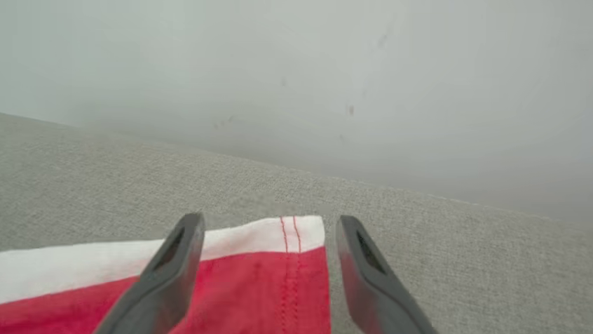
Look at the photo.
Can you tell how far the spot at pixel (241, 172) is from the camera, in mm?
About 194 mm.
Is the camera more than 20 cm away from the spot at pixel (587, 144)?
Yes.
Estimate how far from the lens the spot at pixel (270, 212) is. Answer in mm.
About 165 mm.
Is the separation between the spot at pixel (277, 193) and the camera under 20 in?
Yes.
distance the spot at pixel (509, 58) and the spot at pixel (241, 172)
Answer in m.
About 0.238 m.
